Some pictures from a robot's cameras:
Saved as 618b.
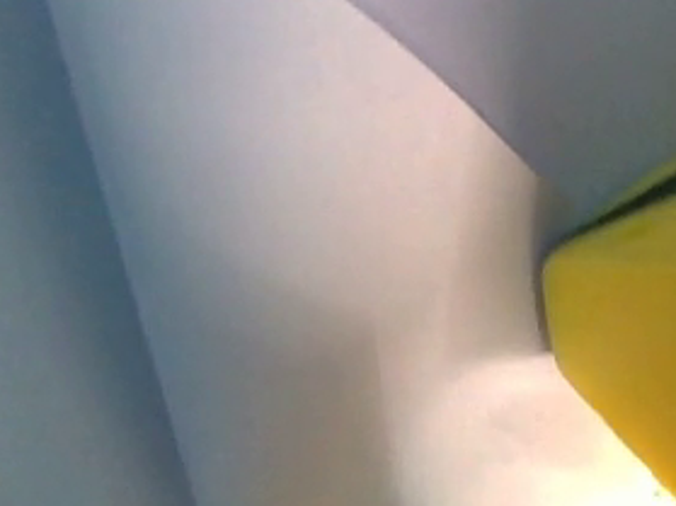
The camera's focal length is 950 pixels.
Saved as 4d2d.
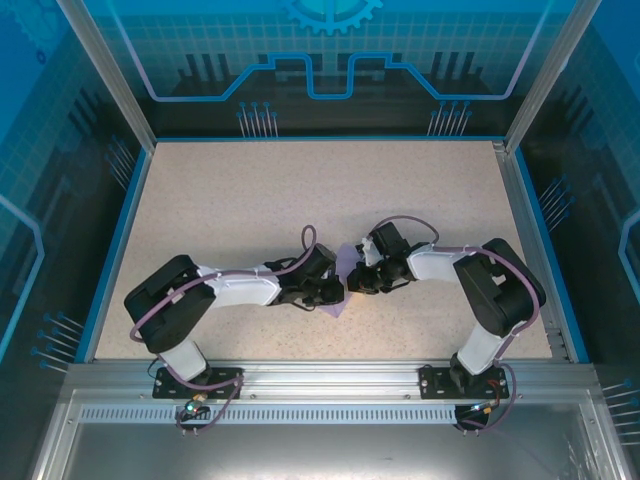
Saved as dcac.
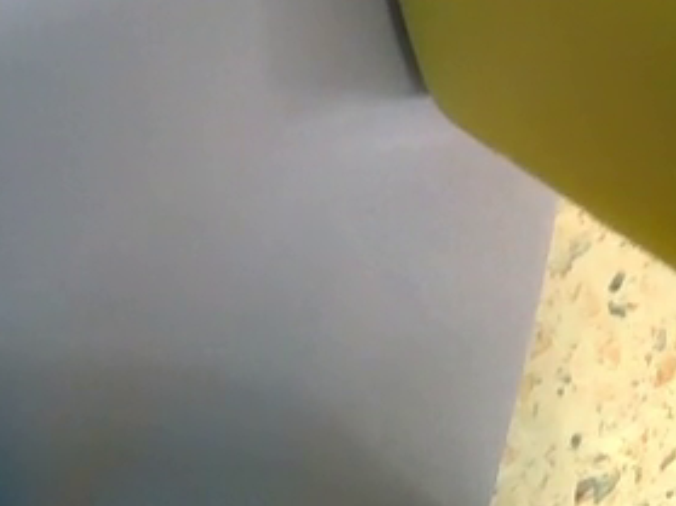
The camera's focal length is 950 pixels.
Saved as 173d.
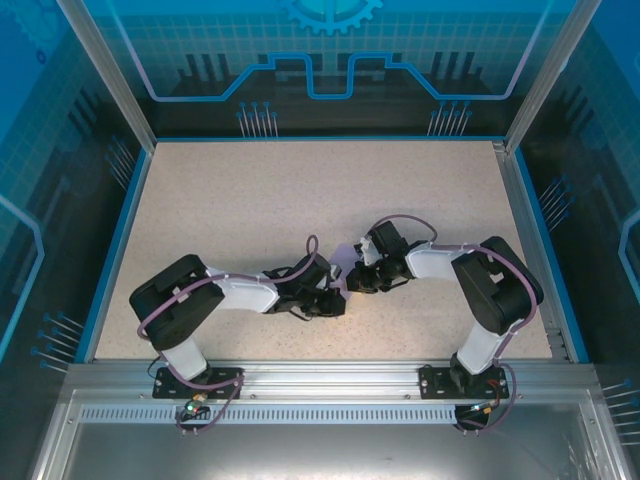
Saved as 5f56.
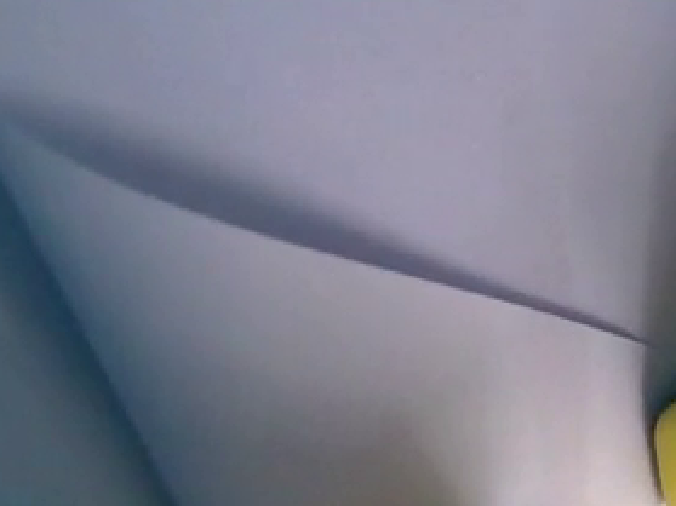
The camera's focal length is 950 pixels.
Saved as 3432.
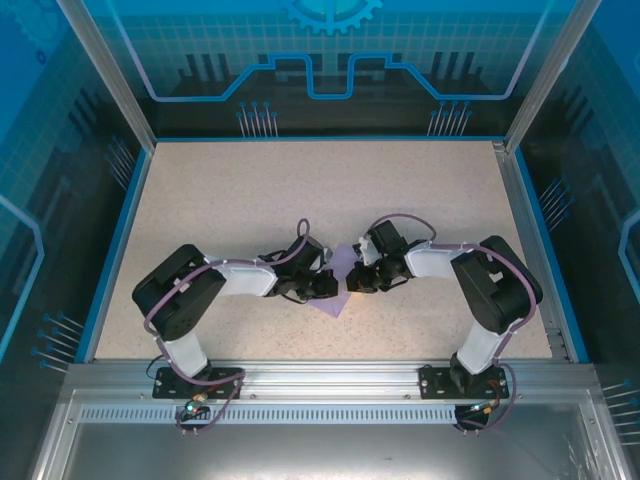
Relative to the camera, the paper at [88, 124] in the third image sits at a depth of 66 mm.
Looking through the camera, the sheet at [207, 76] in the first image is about 89 mm away.
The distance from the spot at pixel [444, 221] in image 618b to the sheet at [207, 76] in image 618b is 28 mm.
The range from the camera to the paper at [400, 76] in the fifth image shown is 78 mm.
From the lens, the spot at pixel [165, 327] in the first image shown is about 90 mm away.
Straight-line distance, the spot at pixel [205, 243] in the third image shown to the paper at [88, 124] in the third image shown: 11 mm.
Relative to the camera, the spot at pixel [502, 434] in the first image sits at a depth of 107 mm.
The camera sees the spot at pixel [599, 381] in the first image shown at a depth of 96 mm.
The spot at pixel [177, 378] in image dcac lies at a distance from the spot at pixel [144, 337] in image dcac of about 4 mm.
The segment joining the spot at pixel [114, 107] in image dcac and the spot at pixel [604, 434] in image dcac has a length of 59 mm.
